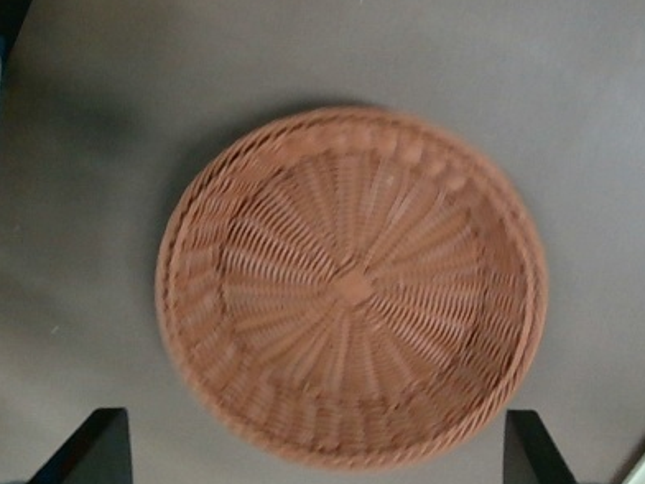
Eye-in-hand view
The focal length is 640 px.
Quick one: the surface at x=403, y=0 or the surface at x=4, y=231, which is farther out from the camera?
=> Of the two, the surface at x=4, y=231 and the surface at x=403, y=0, the farther is the surface at x=4, y=231.
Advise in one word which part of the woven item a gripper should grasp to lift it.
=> Rim
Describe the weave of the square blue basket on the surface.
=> The basket is round and orange-brown rather than square and blue, with a weave that radiates from its centre.
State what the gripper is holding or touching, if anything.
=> Nothing at all
Please tell me the depth of the basket at x=351, y=285 as seen from the camera. No need to be exact.
=> In camera coordinates, the basket at x=351, y=285 has a depth of 0.52 m.
How far is it from the surface at x=510, y=23 over to the basket at x=351, y=285? No need to be exact.
=> A string stretched from the surface at x=510, y=23 to the basket at x=351, y=285 would measure 0.24 m.
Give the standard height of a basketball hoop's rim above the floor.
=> A standard basketball rim is 10 feet, or about 3.05 metres, above the floor.
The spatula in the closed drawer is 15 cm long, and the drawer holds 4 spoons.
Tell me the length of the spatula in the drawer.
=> The spatula is 15 cm long.
